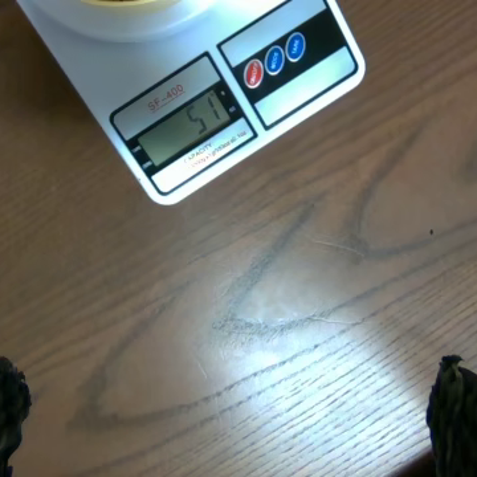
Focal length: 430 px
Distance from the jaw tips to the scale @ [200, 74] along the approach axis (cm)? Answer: about 18.8 centimeters
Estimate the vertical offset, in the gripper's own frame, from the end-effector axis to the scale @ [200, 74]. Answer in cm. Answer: 4.9 centimeters up
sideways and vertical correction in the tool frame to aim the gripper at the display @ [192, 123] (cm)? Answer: 2.3 centimeters to the left, 2.2 centimeters up
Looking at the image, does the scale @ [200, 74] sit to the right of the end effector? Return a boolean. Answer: false
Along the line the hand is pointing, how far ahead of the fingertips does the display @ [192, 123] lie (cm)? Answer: about 18.2 centimeters
